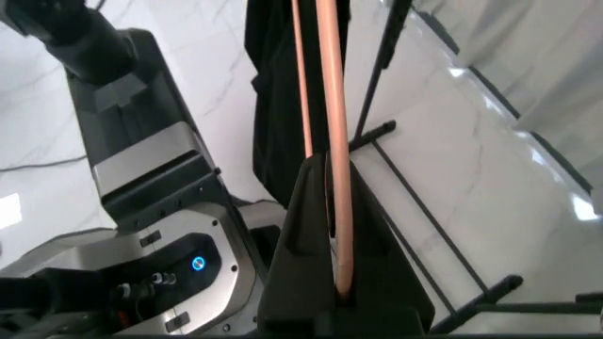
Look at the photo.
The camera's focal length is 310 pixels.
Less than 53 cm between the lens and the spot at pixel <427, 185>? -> No
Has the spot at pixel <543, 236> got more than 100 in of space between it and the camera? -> No
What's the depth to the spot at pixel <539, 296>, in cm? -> Approximately 107.3 cm.
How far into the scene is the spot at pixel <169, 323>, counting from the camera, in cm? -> Roughly 34.4 cm from the viewpoint.
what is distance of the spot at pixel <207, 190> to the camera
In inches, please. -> The depth is 16.7 in.
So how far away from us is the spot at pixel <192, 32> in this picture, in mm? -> I'd estimate 1598 mm.
